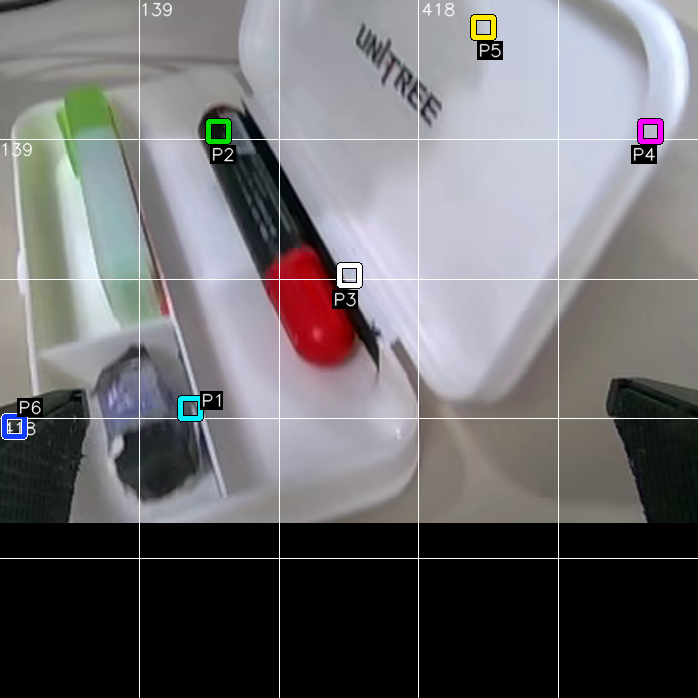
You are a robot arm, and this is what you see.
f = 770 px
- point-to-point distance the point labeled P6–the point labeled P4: 4 inches
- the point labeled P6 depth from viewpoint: 3 inches
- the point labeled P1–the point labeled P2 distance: 5 inches
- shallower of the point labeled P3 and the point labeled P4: the point labeled P4
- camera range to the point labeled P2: 11 inches
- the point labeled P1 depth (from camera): 8 inches
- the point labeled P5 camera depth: 7 inches
